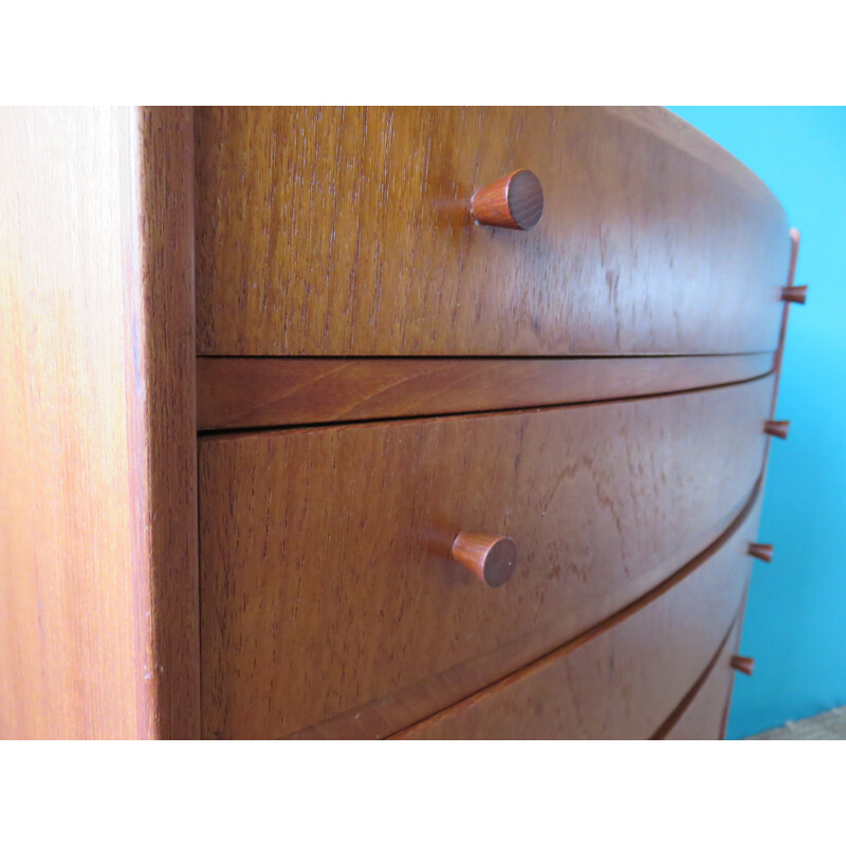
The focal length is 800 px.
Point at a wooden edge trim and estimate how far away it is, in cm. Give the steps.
Position in the image: (162, 416)
Endpoints: (158, 107), (170, 737)
Size in pixels = sqrt((170 - 158)^2 + (737 - 107)^2) = 630 px
Real size: about 22.2 cm
Depth = focal length * real size / size in pixels = 800 * 22.2 / 630 = 28.2 cm
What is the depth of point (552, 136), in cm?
39.8
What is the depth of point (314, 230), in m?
0.315
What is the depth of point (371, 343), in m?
0.338
